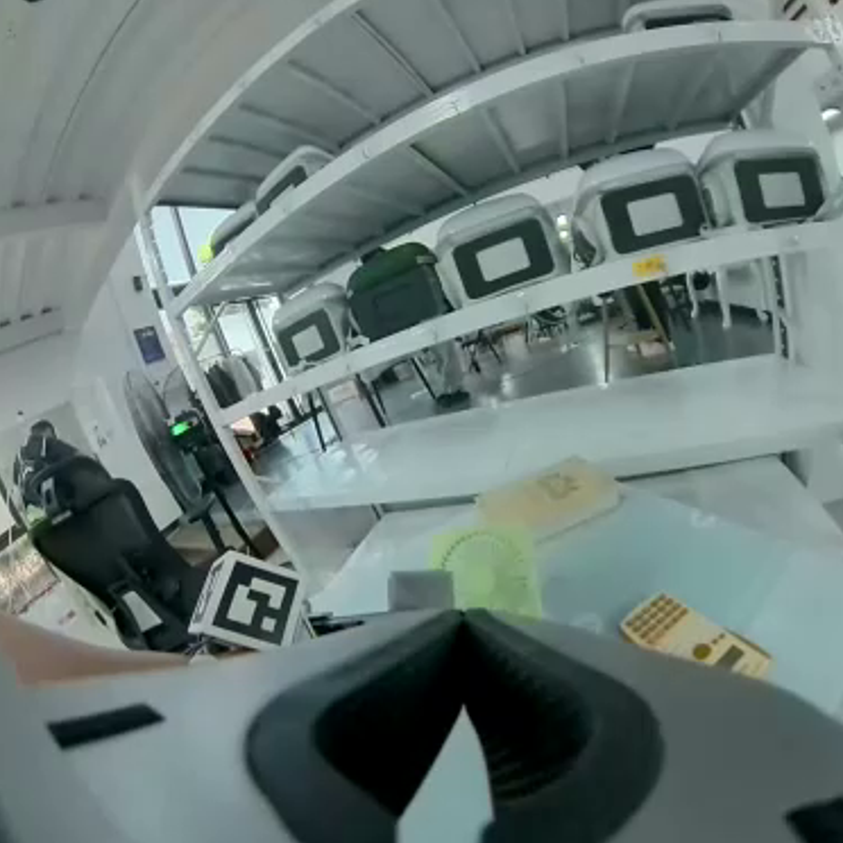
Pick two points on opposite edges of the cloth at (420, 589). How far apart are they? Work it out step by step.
Real size: about 6.9 cm
Edges: (387, 592), (453, 588)
Size in pixels = sqrt((453 - 387)^2 + (592 - 588)^2) = 66 px
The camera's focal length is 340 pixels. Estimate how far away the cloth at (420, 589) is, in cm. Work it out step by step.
Distance = focal length * real size / size in pixels = 340 * 6.9 / 66 = 35.5 cm
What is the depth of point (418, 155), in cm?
68.1
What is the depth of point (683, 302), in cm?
354.8
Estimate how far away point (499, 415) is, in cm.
128.8
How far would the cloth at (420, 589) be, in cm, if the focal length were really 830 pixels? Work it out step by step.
Distance = focal length * real size / size in pixels = 830 * 6.9 / 66 = 86.8 cm
